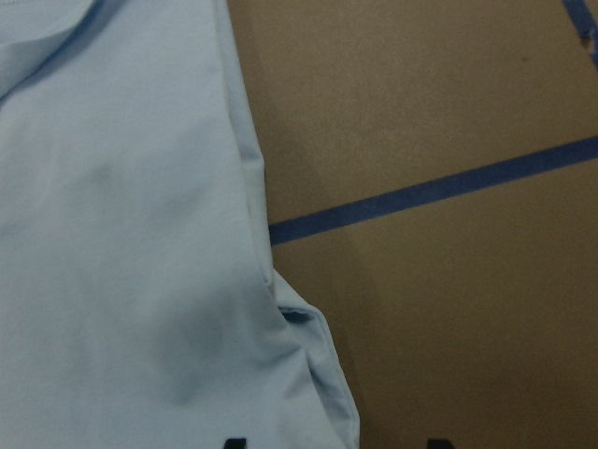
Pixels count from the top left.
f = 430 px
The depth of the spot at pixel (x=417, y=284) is 18.4 centimeters.
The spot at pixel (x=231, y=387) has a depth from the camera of 17.9 centimeters.
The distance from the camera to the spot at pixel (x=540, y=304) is 17.7 centimeters.
